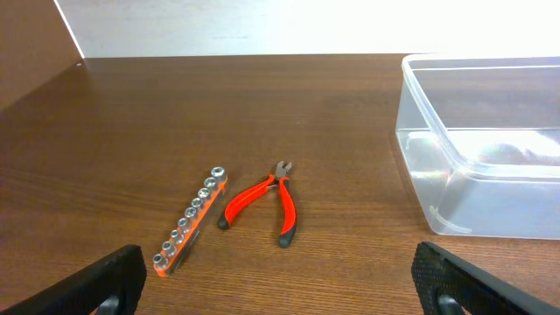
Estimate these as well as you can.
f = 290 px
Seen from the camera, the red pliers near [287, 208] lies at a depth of 0.279 m.
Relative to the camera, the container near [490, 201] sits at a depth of 0.216 m.
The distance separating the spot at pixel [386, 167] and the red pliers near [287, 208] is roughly 0.132 m.
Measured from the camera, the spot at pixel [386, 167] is 0.329 m away.
